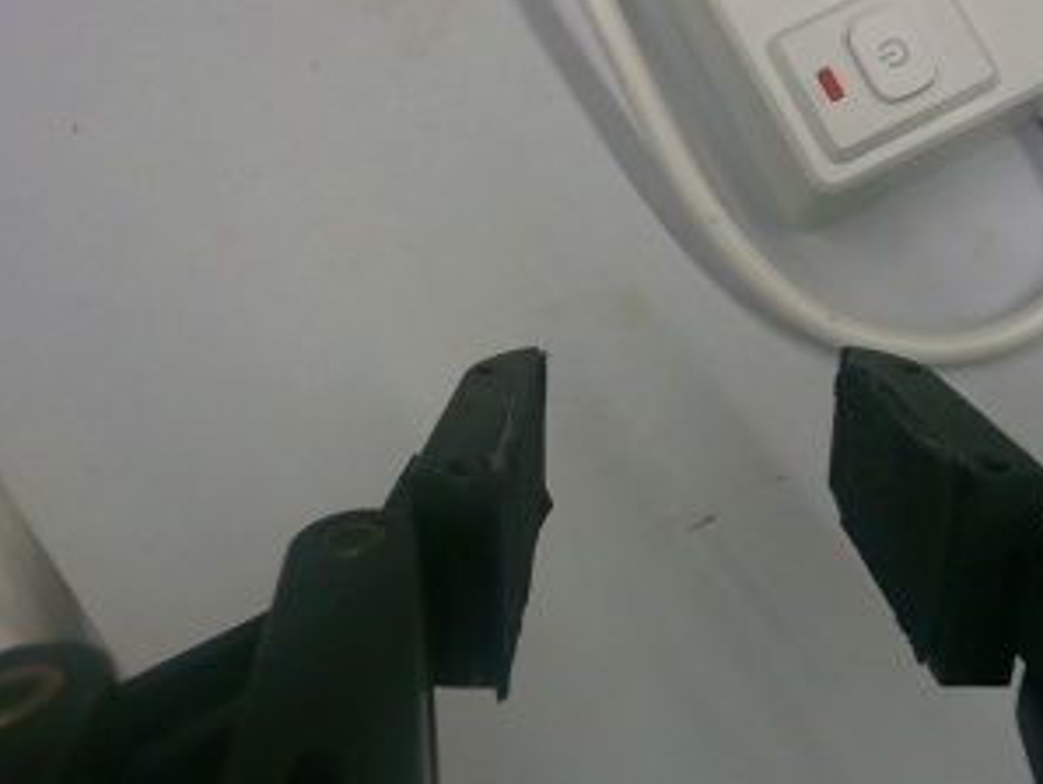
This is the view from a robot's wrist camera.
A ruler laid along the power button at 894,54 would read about 18 millimetres.
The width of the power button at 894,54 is 12 millimetres.
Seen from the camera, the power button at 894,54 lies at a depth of 147 millimetres.
